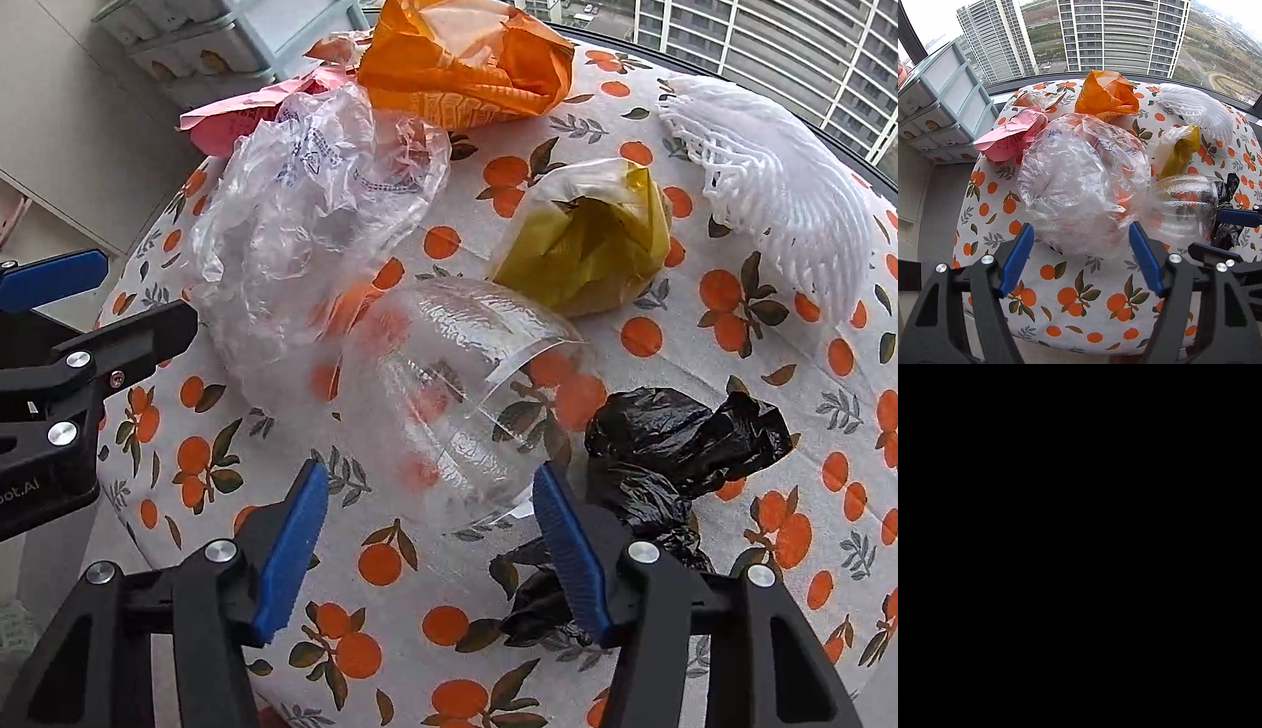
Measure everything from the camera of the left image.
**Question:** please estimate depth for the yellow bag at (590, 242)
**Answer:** 6.9in

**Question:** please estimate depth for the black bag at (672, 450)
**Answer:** 5.6in

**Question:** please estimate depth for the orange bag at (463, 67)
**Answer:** 7.2in

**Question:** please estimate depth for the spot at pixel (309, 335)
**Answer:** 6.6in

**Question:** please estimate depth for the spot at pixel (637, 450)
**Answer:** 5.8in

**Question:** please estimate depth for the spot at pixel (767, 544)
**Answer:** 5.9in

